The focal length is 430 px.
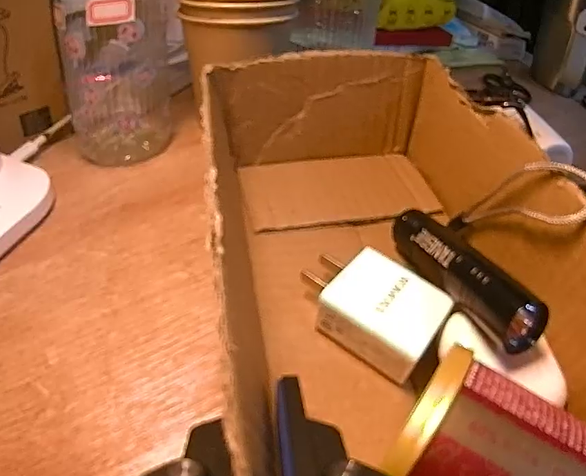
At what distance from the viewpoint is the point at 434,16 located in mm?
405

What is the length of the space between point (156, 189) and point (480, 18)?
488 millimetres

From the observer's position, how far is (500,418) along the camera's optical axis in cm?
8.4

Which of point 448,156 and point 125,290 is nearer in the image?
point 125,290

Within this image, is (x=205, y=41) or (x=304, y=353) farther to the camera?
(x=205, y=41)

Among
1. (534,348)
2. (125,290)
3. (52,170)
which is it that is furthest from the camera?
(52,170)

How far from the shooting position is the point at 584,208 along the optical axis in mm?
128

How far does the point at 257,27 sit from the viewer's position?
0.706 ft

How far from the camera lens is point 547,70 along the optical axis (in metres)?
0.44

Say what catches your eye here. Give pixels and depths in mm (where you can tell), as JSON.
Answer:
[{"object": "red tin", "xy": [516, 457], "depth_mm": 80}, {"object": "white plug adapter", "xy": [383, 312], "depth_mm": 146}, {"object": "black flashlight", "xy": [469, 271], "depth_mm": 145}, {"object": "torn cardboard box", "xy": [235, 280]}, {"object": "metal flask", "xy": [569, 32], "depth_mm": 381}]

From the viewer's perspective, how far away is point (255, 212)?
0.21 metres

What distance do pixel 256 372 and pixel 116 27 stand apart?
0.576 ft

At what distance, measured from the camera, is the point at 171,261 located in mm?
186

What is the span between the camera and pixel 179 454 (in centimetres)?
12.3

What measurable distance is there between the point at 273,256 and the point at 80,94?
0.14 meters

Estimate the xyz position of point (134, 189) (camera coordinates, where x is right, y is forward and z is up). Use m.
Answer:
(-0.086, 0.222, 0.028)

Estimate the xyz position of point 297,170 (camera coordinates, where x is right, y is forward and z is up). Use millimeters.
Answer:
(3, 236, 38)

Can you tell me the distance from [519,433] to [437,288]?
3.25 inches
